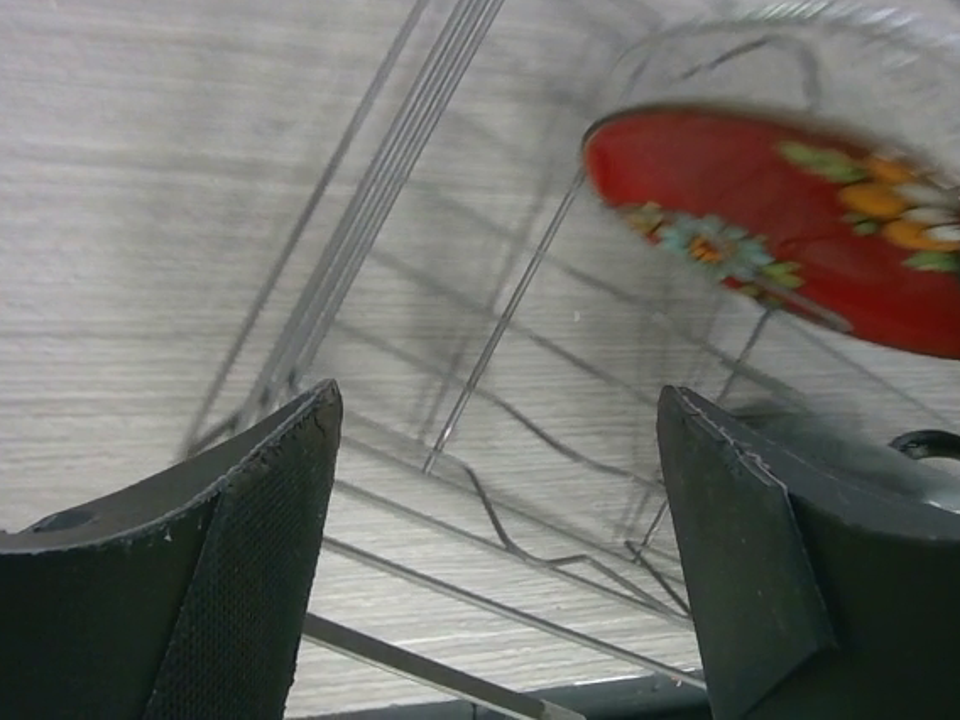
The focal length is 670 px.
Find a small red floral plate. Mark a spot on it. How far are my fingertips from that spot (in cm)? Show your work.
Where the fingertips would meet: pixel (505, 399), depth ~ 14.9 cm
Small red floral plate: pixel (840, 230), depth ~ 20.4 cm
Forward = object depth - fingertip depth = 20.4 - 14.9 = 5.5 cm
Right of the fingertips ~ 10.2 cm
Down from the fingertips ~ -4.5 cm
Total distance = sqrt(forward**2 + right**2 + down**2) = sqrt(5.5**2 + 10.2**2 + (-4.5)**2) = 12.4 cm
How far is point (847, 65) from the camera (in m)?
0.169
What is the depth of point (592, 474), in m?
0.306
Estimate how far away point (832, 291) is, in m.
0.236
